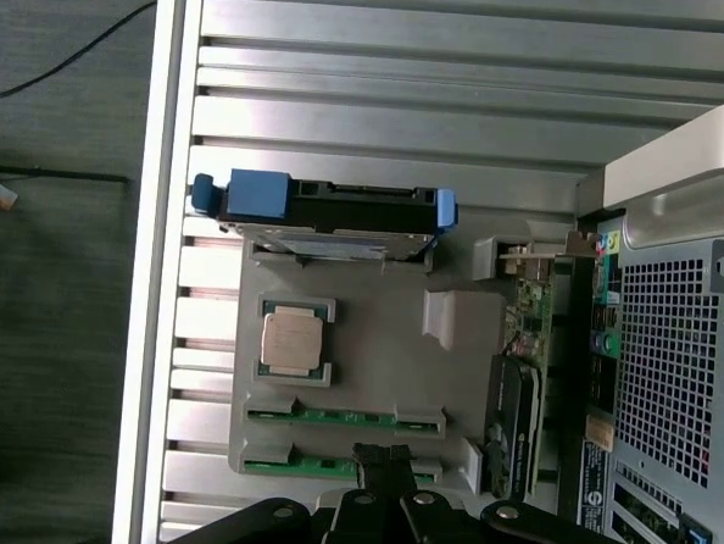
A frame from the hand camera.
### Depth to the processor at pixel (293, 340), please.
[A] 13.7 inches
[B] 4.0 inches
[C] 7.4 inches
A

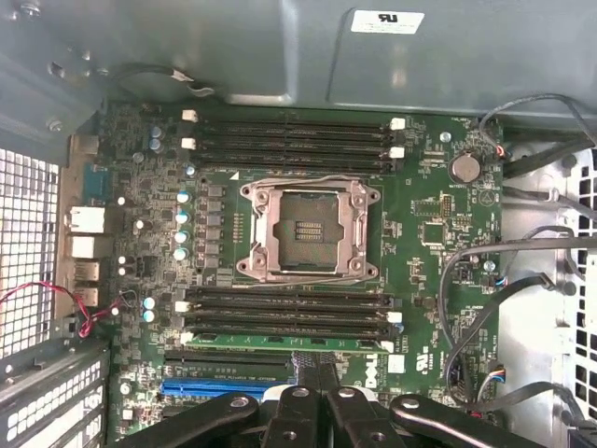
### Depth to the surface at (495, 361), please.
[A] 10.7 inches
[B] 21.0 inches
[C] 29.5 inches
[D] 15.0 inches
A

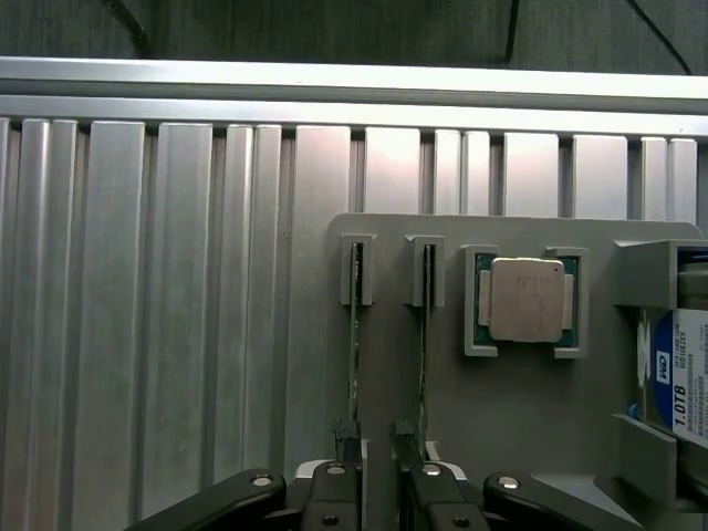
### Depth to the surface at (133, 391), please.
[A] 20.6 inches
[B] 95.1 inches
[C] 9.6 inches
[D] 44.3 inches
C

